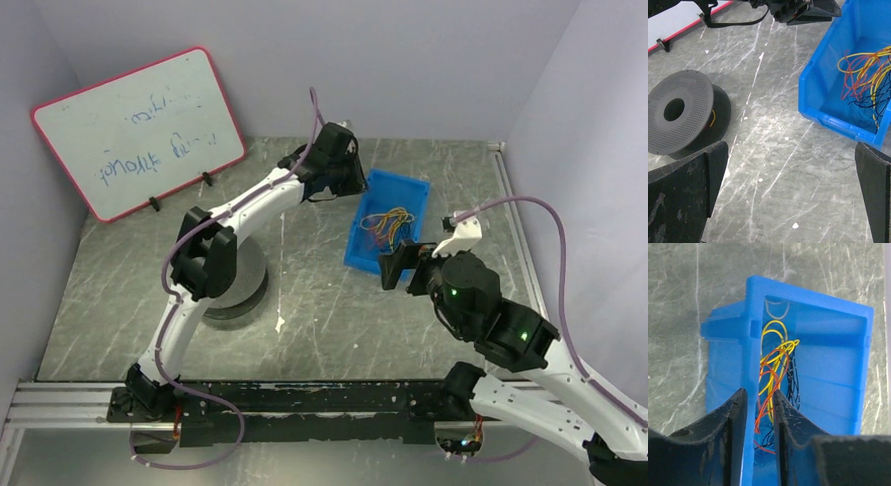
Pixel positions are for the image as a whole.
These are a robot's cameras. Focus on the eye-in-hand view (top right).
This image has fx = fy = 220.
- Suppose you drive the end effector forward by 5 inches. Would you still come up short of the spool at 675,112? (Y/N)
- Y
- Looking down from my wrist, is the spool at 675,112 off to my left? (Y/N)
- Y
